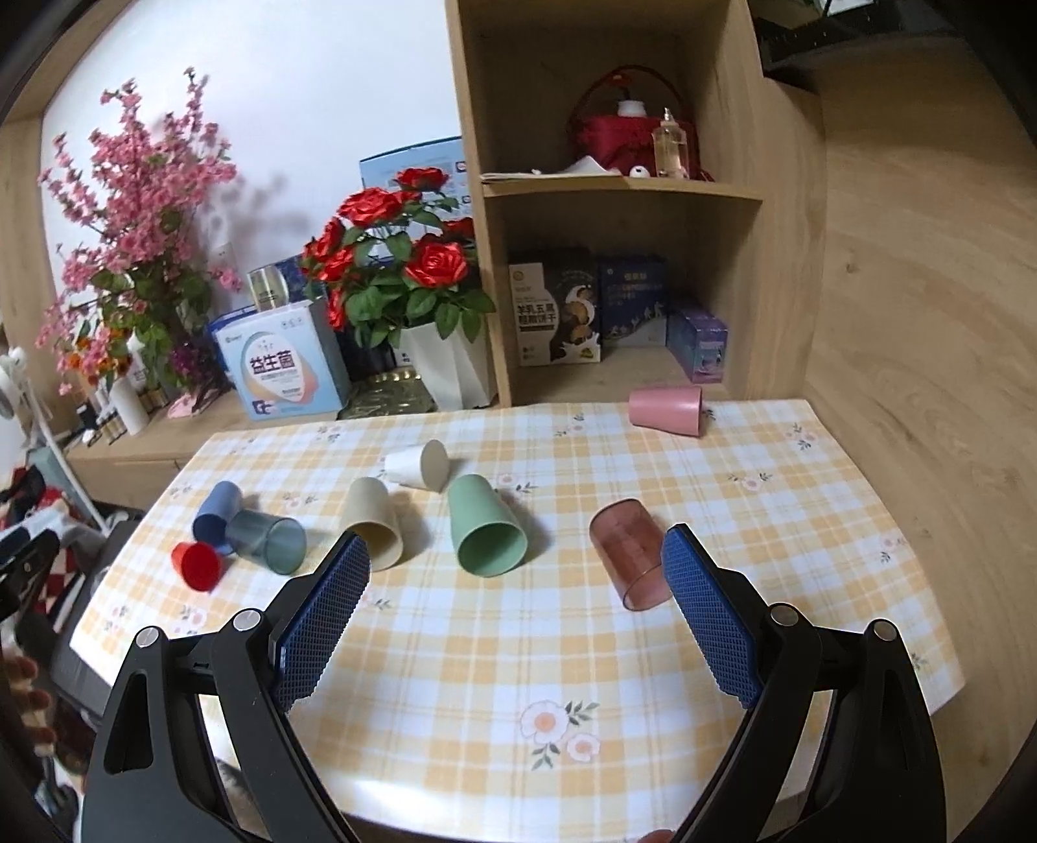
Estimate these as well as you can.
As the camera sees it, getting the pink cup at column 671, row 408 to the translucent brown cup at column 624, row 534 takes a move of 12.1 centimetres to the left, 12.5 centimetres down and 18.3 centimetres back.
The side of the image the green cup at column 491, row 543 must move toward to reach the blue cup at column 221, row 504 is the left.
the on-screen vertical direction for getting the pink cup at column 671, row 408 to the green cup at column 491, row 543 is down
